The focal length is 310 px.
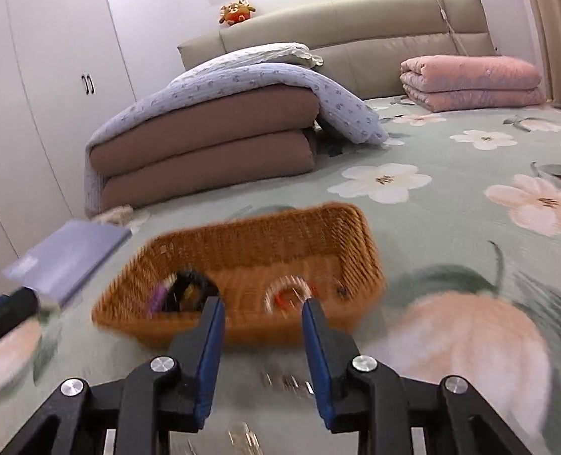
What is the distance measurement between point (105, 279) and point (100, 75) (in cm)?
175.4

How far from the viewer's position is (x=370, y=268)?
24.8 centimetres

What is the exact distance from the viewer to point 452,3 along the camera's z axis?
48.36 inches

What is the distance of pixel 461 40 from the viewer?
1.313 m

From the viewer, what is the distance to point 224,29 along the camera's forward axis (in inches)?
60.45

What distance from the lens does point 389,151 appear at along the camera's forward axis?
0.719 meters

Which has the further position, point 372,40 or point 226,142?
point 372,40

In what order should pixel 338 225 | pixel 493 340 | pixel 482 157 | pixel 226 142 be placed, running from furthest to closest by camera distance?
pixel 226 142, pixel 482 157, pixel 338 225, pixel 493 340

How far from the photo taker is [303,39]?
1.481 metres

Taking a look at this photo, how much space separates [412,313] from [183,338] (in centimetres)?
24.4

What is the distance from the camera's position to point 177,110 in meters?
0.695

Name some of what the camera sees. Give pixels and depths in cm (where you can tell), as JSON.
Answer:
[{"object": "purple coil bracelet", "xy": [156, 299]}, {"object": "pink blanket", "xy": [470, 80], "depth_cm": 95.3}, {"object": "dark bracelet", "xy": [190, 288]}, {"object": "wicker basket", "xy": [365, 246], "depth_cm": 28.0}, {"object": "purple book", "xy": [74, 253], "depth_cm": 52.3}]

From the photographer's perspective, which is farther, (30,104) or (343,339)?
(30,104)

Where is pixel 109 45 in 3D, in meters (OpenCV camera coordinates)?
(-1.177, -1.279, 1.627)

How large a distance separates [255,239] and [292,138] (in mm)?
392

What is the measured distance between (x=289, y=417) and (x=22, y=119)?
162.3 cm

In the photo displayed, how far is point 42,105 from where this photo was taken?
113.7 cm

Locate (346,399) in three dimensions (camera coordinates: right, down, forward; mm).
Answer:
(18, 46, 72)
